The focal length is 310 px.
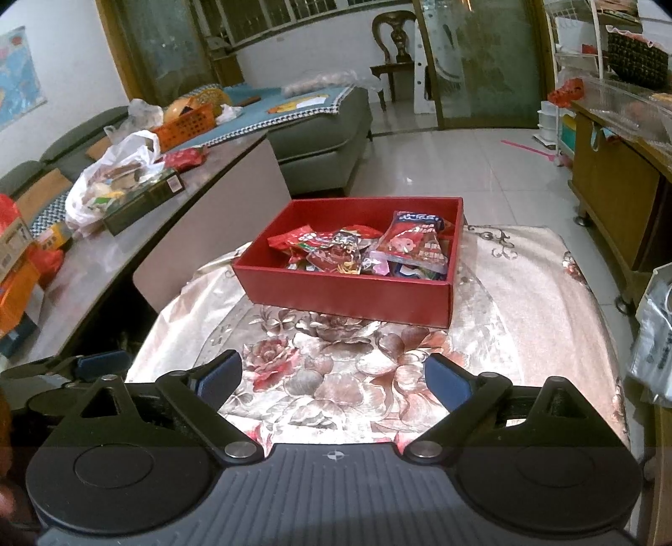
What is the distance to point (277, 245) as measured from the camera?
0.46m

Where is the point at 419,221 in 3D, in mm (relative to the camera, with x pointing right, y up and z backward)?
(105, 80, -380)

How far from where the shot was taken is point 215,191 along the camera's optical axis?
60.4 centimetres

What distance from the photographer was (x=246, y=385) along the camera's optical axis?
1.125ft

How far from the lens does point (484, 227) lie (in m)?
0.46

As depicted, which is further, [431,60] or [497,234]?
[431,60]

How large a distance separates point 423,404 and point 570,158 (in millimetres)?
1157

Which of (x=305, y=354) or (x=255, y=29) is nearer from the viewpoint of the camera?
(x=305, y=354)

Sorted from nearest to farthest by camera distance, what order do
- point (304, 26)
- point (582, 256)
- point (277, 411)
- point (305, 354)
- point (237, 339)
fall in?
1. point (277, 411)
2. point (305, 354)
3. point (237, 339)
4. point (582, 256)
5. point (304, 26)

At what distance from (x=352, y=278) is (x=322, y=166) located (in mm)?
730

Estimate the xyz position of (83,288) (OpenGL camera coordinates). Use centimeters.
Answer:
(-41.6, -0.5, -39.4)

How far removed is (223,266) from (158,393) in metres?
0.48

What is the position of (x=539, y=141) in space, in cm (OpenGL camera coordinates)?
(105.9, 74.9, -125.6)

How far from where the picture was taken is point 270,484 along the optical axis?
0.05m

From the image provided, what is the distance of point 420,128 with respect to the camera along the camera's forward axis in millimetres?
1705

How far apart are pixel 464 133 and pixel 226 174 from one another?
1.44 meters

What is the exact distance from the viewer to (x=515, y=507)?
36 mm

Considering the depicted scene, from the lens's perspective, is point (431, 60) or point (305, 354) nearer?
point (305, 354)

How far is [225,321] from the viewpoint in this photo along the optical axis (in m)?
0.43

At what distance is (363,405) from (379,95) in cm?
260.8

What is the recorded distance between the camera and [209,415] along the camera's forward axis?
6.7 cm

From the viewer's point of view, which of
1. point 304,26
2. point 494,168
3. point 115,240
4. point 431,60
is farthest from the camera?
point 304,26

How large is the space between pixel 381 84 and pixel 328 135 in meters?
0.58
